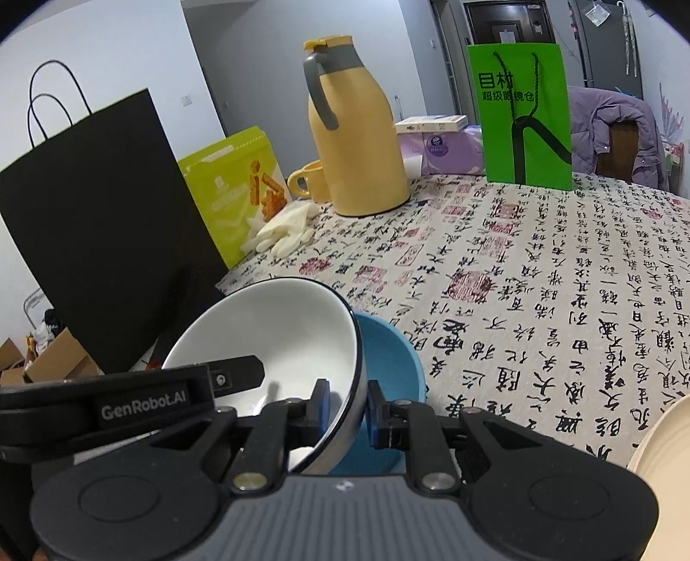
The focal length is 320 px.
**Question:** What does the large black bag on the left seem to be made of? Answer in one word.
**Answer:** Paper

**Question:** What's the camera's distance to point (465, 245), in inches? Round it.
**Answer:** 15 in

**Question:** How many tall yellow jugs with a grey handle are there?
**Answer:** There is one tall yellow jug with a grey handle.

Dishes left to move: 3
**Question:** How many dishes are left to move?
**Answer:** There are 3 dishes left to move.

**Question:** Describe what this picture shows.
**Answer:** A black gripper is at a white dish with a dark rim in front of a blue one, by a table whose cloth is printed with Chinese-style characters and holds a yellow jug, a mug, bags and other household items.

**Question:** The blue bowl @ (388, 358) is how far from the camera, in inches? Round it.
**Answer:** 8 in

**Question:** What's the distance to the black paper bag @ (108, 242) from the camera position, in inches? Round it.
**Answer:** 13 in

